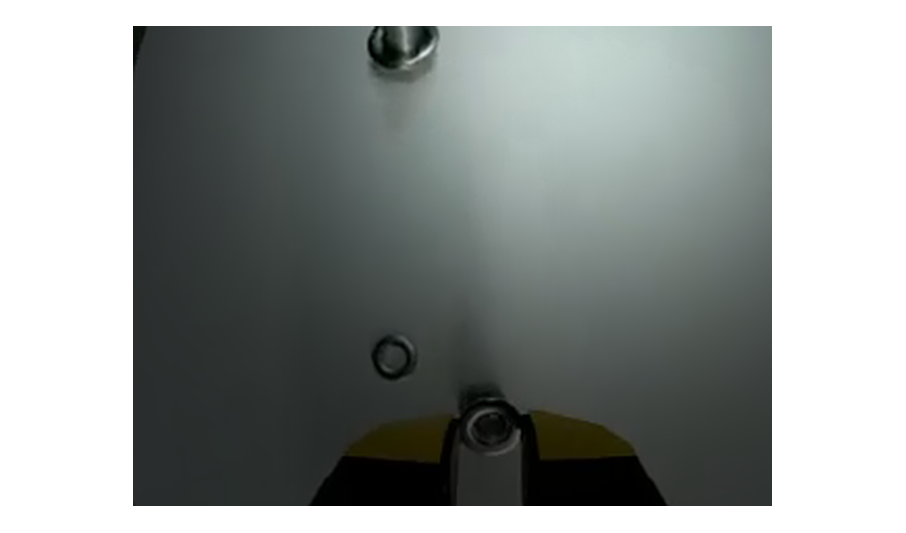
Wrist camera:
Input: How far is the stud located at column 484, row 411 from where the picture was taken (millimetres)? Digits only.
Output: 126
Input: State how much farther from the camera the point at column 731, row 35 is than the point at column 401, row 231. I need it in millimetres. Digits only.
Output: 31
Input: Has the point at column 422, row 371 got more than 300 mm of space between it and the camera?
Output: no
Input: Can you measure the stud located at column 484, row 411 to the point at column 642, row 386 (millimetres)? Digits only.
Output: 98
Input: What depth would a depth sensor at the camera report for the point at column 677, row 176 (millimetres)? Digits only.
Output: 206
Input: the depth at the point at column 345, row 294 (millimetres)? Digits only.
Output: 192
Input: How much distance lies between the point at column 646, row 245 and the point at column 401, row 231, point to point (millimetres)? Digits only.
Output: 117
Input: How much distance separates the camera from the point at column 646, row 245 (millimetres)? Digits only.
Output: 198
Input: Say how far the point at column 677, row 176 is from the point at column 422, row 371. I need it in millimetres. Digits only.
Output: 161
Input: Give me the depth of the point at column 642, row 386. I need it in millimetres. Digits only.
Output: 185
